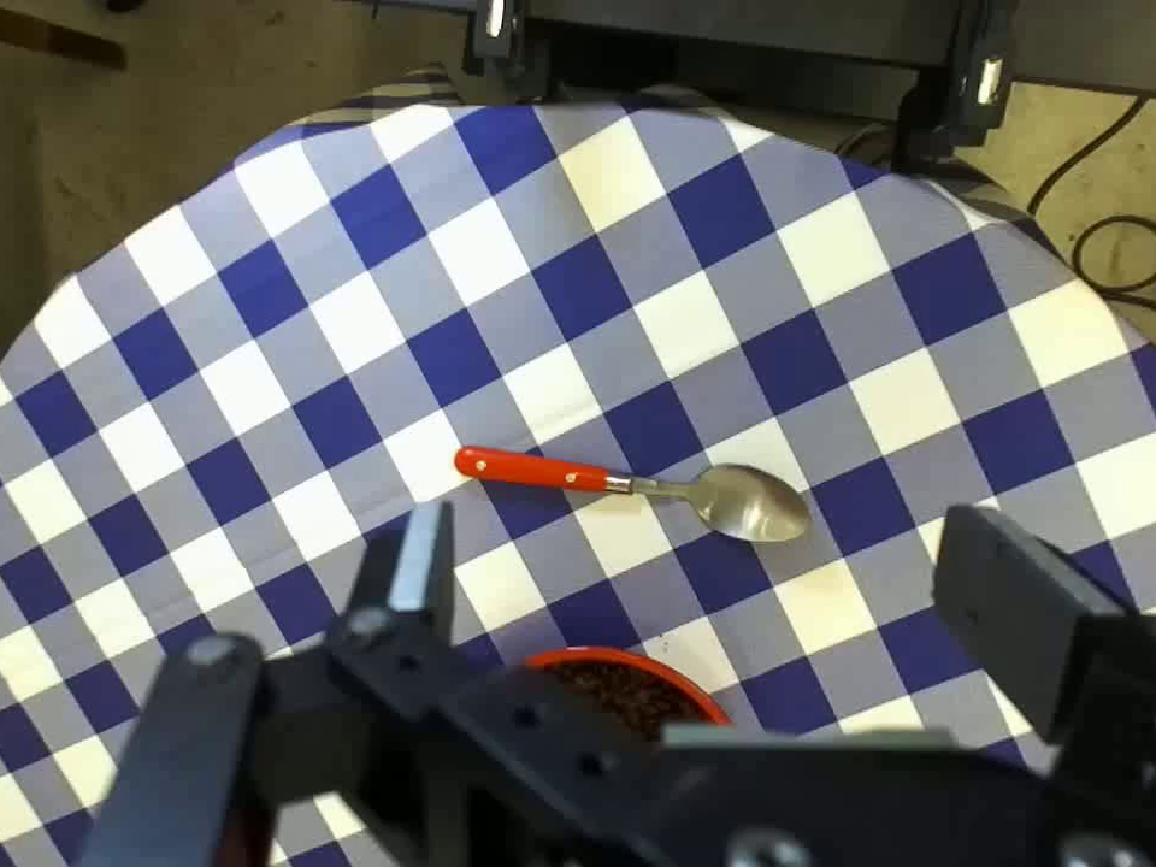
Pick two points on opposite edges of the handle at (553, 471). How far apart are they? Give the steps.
Actual size ~ 8.5 cm
Edge pixels: (455, 460), (607, 478)
Apparent size = sqrt((607 - 455)**2 + (478 - 460)**2) = 153 px
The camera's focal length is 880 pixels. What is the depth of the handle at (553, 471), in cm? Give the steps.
Distance = focal length * actual size / apparent size = 880 * 8.5 / 153 = 48.9 cm
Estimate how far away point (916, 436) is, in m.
0.458
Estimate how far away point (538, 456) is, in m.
0.496
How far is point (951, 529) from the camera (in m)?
0.157
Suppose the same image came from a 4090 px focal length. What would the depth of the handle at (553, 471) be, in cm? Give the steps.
Distance = focal length * actual size / apparent size = 4090 * 8.5 / 153 = 227.2 cm
